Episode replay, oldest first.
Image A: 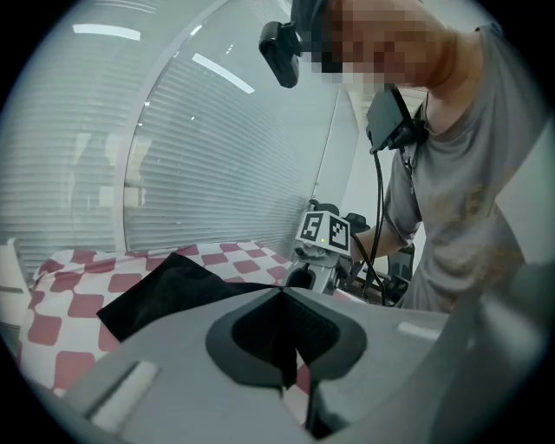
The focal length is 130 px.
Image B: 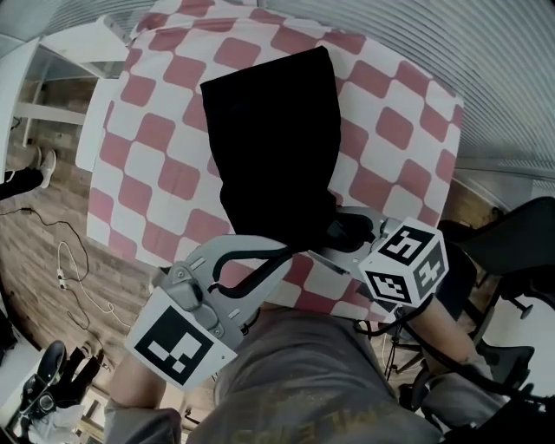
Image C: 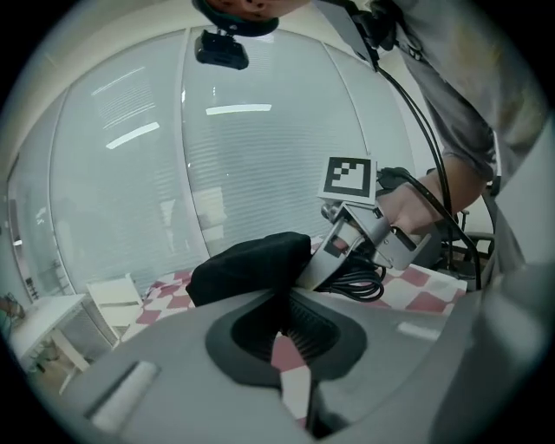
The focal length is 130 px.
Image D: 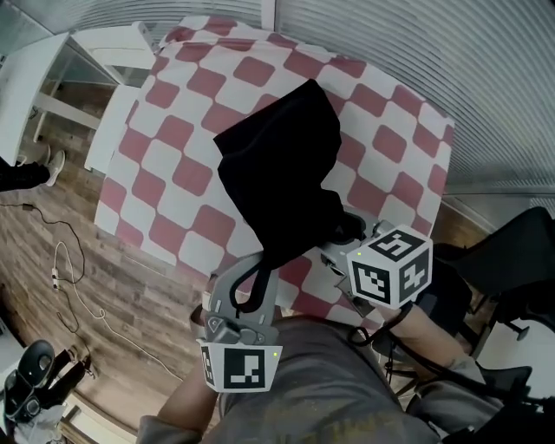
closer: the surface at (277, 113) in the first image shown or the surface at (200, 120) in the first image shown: the surface at (200, 120) in the first image shown
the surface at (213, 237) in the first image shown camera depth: 52.0 centimetres
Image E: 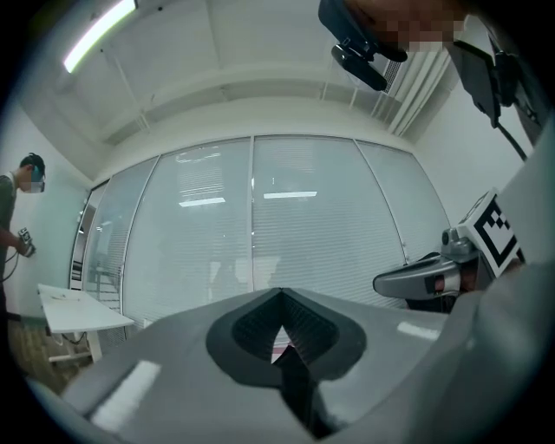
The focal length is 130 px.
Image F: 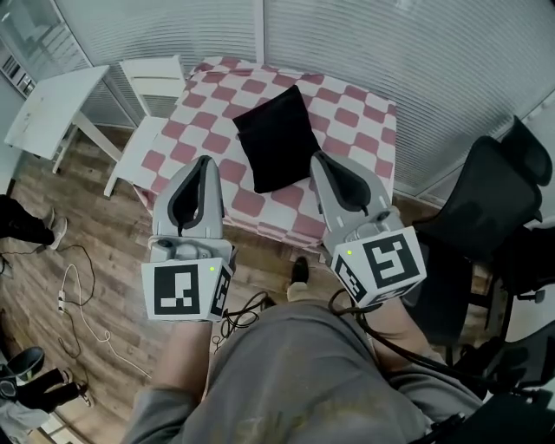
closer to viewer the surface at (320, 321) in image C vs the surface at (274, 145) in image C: the surface at (320, 321) in image C
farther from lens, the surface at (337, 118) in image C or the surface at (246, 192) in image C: the surface at (337, 118) in image C
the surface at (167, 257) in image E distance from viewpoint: 71.0 centimetres
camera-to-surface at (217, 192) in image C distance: 50.5 centimetres
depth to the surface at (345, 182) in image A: 165.6 centimetres
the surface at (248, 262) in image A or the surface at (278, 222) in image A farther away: the surface at (278, 222) in image A
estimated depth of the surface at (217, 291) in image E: 65.3 centimetres
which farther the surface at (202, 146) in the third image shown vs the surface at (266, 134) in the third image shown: the surface at (266, 134) in the third image shown
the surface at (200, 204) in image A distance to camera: 43.3 centimetres
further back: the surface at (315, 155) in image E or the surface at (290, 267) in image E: the surface at (315, 155) in image E
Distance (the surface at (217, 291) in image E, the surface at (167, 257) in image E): 43.9 centimetres
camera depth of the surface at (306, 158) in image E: 102.7 centimetres
